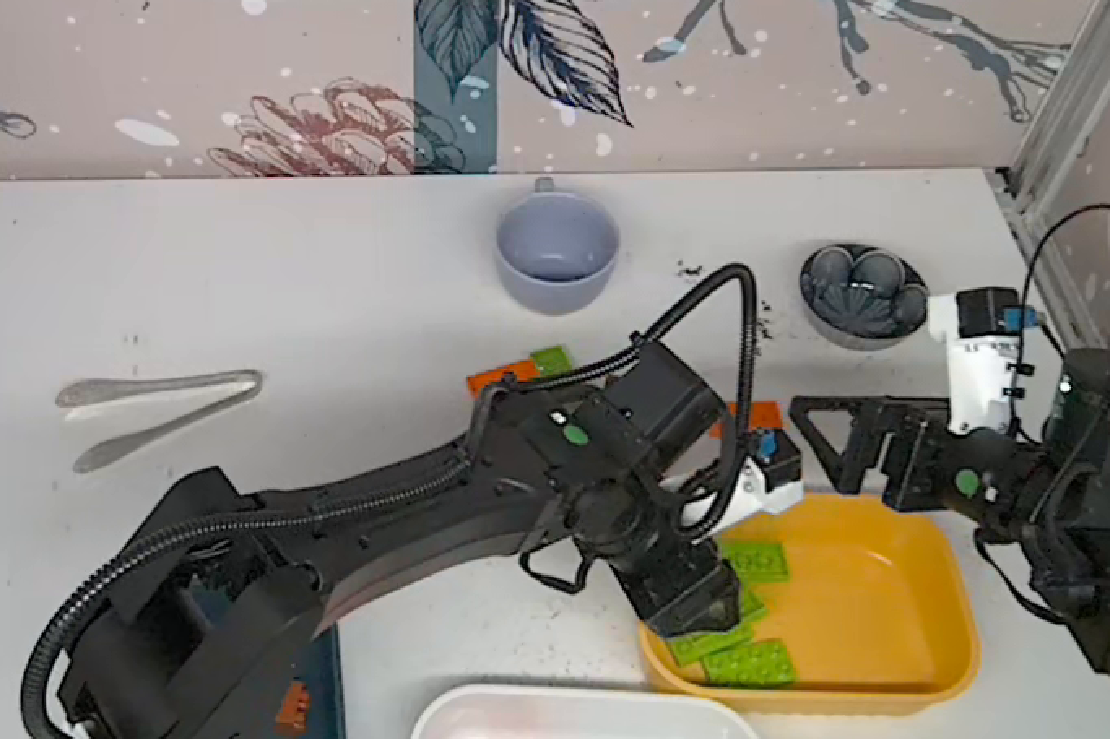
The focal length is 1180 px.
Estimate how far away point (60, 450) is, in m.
1.041
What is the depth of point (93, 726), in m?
0.560
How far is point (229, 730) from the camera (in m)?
0.531
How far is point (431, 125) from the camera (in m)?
1.252
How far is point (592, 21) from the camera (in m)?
1.172
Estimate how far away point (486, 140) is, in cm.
127.2
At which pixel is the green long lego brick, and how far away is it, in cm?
(767, 660), 89.8 cm
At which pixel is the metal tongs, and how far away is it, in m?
(251, 380), 1.086 m
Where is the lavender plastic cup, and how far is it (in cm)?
(558, 249), 115.3 cm
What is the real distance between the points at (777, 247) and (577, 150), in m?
0.234
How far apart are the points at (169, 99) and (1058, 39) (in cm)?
88.9
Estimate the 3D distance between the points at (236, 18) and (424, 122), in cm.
22.8
